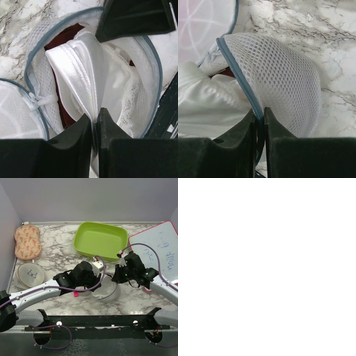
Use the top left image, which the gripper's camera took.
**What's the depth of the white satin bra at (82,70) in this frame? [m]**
0.130 m.

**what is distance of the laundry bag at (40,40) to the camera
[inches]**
6.3 in.

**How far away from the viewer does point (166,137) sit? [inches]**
12.4 in.

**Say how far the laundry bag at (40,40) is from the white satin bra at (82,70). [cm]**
6.0 cm.

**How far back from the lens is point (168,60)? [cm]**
32.3 cm.

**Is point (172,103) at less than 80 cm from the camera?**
Yes.

